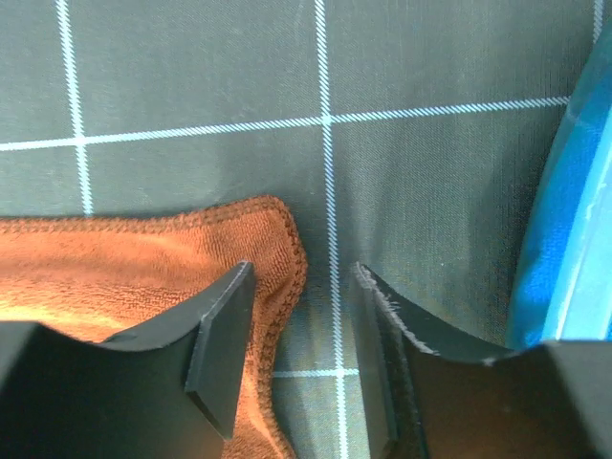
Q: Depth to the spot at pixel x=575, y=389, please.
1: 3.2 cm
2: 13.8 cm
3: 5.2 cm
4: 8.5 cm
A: 1
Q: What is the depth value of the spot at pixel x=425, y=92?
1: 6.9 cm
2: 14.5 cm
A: 2
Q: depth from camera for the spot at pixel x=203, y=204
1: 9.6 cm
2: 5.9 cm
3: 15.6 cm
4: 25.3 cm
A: 3
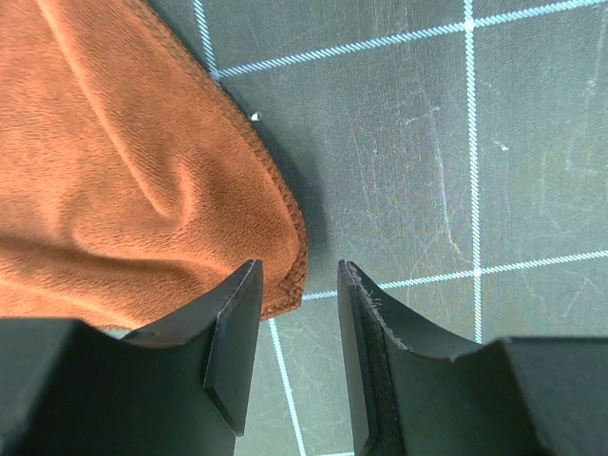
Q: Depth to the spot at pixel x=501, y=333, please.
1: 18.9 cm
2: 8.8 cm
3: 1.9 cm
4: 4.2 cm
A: 1
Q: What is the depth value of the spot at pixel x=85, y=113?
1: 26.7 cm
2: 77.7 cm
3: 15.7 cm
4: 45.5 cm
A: 3
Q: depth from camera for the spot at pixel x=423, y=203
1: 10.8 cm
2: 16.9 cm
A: 2
